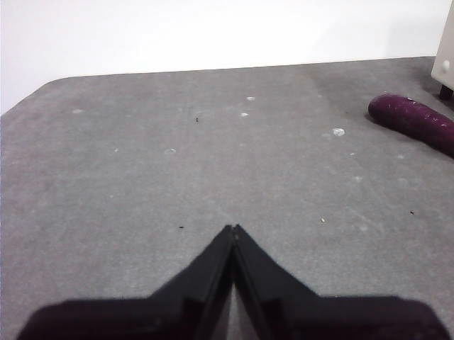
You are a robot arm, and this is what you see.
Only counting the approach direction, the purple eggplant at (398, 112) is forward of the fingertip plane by 0.319 m.
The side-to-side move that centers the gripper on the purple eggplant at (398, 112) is 0.217 m right.
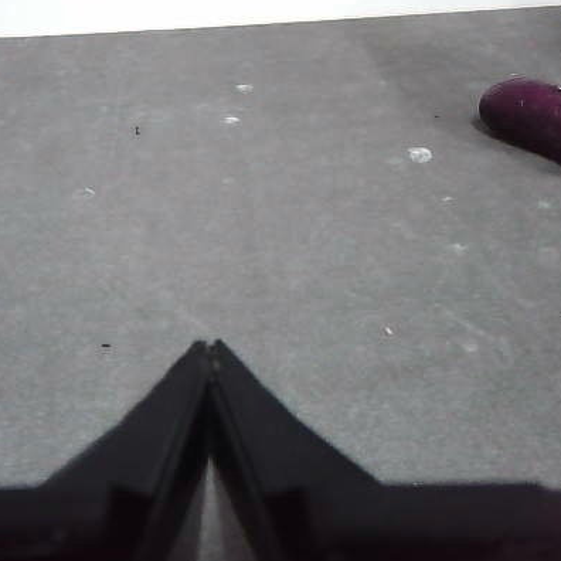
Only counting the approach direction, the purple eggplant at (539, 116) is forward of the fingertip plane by 0.320 m.
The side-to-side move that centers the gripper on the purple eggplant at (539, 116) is 0.217 m right.
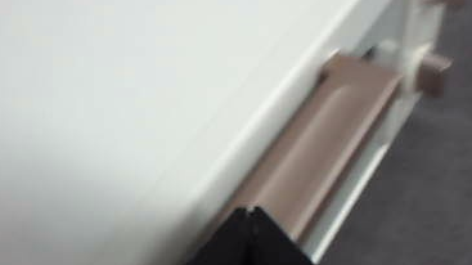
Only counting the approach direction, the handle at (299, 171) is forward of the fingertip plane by 0.071 m.
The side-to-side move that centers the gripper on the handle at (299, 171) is 0.016 m right.
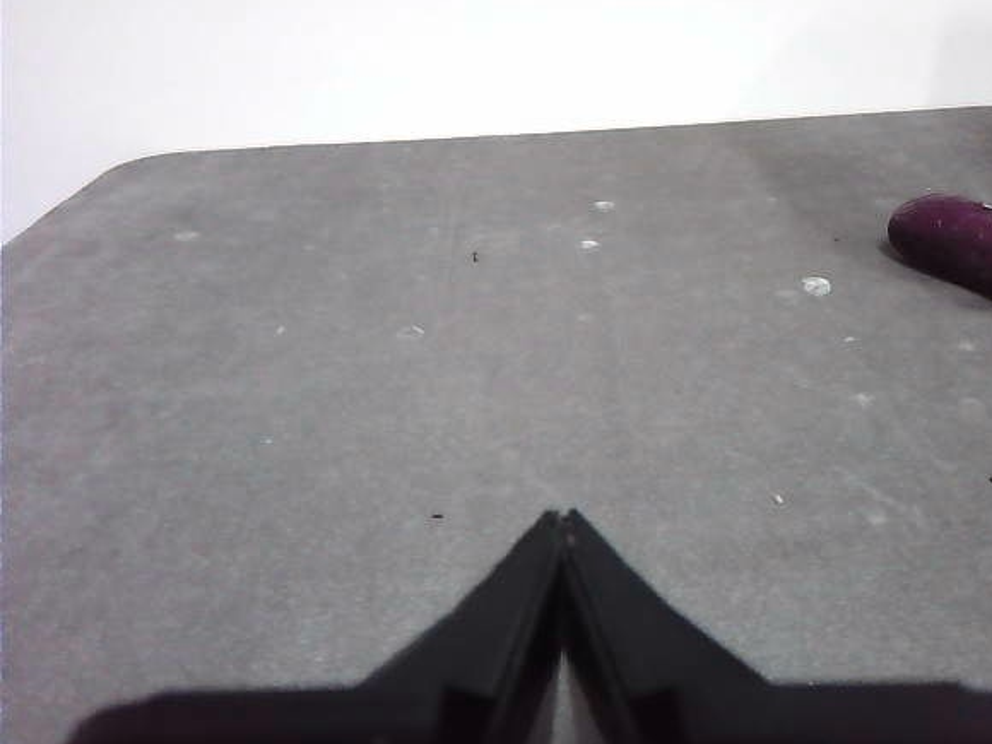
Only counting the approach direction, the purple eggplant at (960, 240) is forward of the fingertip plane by 0.320 m.
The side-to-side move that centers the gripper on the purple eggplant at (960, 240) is 0.217 m right.
